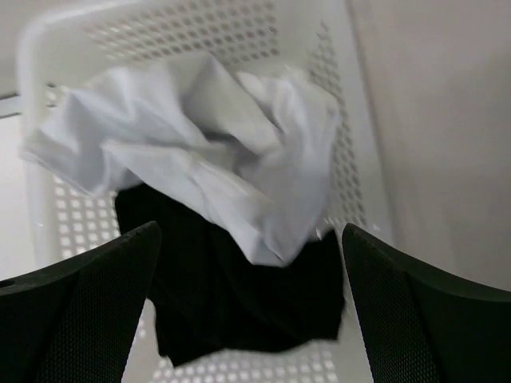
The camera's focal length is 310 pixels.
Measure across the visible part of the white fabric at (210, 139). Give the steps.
Physical size ≈ 22.0 cm
Opposite edges: (84, 88), (328, 188)
Size in the image = √((328 − 84)² + (188 − 88)²) = 264 px
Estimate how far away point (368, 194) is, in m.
0.230
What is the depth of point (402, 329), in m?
0.084
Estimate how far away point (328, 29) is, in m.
0.242
